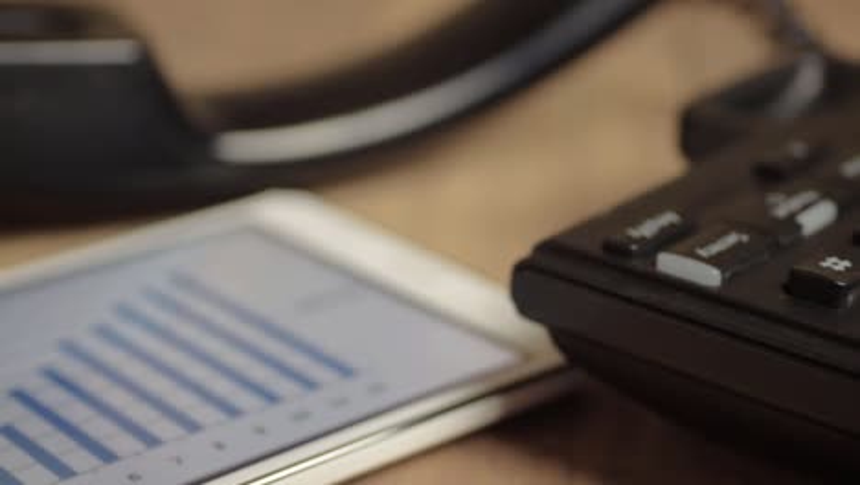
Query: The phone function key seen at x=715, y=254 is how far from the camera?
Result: 297 mm.
